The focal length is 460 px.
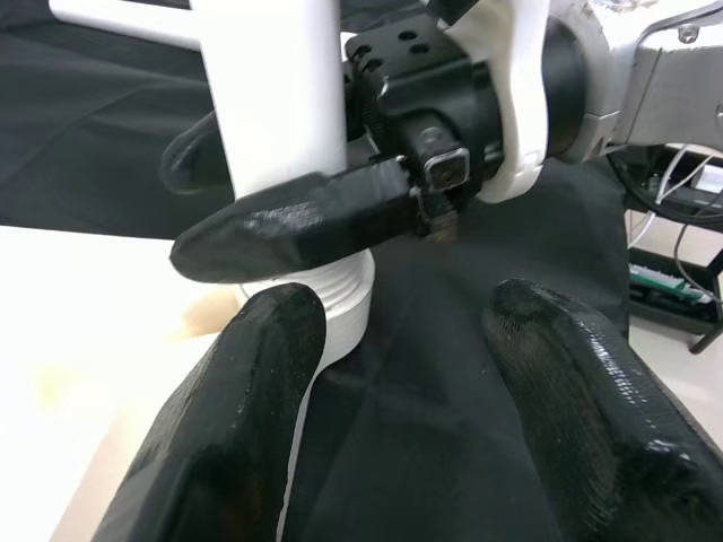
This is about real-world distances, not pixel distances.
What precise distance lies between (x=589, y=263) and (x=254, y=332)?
212 mm

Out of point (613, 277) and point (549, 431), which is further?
point (613, 277)

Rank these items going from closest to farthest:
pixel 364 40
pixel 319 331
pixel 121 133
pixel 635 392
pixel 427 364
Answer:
pixel 635 392 < pixel 319 331 < pixel 364 40 < pixel 427 364 < pixel 121 133

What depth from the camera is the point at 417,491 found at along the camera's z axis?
160 millimetres

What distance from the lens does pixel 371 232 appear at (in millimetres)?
120

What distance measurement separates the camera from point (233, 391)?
6.2cm

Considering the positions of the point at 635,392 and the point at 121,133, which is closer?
the point at 635,392

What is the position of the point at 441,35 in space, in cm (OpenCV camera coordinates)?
(2.2, -6.7, 13.1)

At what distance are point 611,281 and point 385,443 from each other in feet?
0.469

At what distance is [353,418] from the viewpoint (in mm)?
179

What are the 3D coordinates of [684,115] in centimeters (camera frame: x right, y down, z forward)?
(10.4, -5.0, 14.8)

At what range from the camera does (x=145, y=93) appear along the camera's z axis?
0.328 metres

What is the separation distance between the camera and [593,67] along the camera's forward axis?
139mm

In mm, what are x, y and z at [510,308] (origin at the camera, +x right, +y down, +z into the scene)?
(28, 7, 87)

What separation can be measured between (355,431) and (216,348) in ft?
0.382

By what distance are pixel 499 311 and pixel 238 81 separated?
8.6 centimetres

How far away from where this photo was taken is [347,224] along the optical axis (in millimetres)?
115

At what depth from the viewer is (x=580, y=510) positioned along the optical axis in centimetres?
6.4

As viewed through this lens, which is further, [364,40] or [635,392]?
[364,40]

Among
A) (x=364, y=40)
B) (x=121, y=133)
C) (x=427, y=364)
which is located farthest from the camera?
(x=121, y=133)

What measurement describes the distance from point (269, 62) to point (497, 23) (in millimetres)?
58

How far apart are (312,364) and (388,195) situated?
1.83 inches

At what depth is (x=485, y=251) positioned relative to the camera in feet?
0.786
